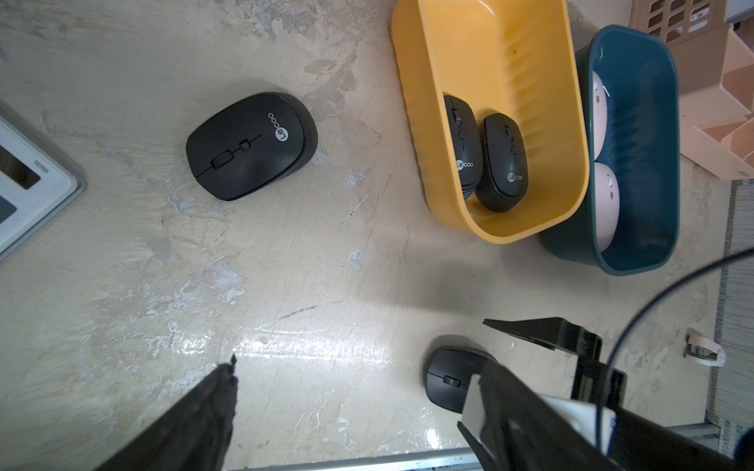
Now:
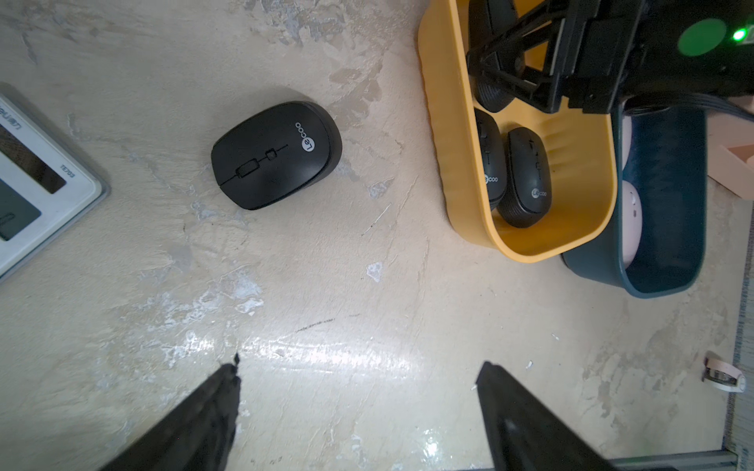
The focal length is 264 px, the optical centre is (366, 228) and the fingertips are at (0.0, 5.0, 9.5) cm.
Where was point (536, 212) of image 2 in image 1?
[513, 195]
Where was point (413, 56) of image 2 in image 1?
[388, 45]
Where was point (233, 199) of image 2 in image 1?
[209, 191]
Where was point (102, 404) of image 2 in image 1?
[87, 394]
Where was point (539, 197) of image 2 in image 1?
[515, 181]
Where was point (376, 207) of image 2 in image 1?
[355, 195]
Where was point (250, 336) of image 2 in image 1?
[233, 324]
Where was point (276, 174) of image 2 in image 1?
[251, 165]
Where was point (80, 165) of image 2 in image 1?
[54, 160]
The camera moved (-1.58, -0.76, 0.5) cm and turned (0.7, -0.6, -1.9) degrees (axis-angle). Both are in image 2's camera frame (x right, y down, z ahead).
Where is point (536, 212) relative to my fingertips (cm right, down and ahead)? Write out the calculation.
Same point in image 1: (513, 195)
Lens distortion: small
Corrected for the turn = (513, 195) rotated by (-0.7, 0.6, 1.9) degrees = (517, 203)
Parallax in x = 517 - 536 = -19 px
Pixels from centre = 517 - 366 = 151 px
Depth = (focal length × move right - pixels from centre × move ahead) / parallax = (264 × (-1.58) - 151 × 0.5) / (-19) = (-417.12 - 75.5) / (-19) = -492.62 / (-19) = 25.9 cm
Right of the camera = (x - centre x) × depth / focal length = (536 - 366) × 25.9 / 264 = 16.7 cm
Down from the camera = (y - centre y) × depth / focal length = (212 - 228) × 25.9 / 264 = -1.6 cm
Offset = (right, down, depth) - fingertips = (16.7, -1.6, 25.9) - (0.0, 5.0, 9.5) = (16.7, -6.6, 16.4) cm
Is that point where the fingertips would close? no
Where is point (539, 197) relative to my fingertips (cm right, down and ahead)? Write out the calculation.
Same point in image 1: (515, 181)
Lens distortion: small
Corrected for the turn = (515, 181) rotated by (-0.7, 0.6, 1.9) degrees = (520, 189)
Parallax in x = 520 - 539 = -19 px
Pixels from centre = 520 - 366 = 154 px
Depth = (focal length × move right - pixels from centre × move ahead) / parallax = (264 × (-1.58) - 154 × 0.5) / (-19) = (-417.12 - 77) / (-19) = -494.12 / (-19) = 26.0 cm
Right of the camera ≈ 17.1 cm
Down from the camera ≈ -2.9 cm
Offset = (right, down, depth) - fingertips = (17.1, -2.9, 26.0) - (0.0, 5.0, 9.5) = (17.1, -7.9, 16.5) cm
Is that point where the fingertips would close? no
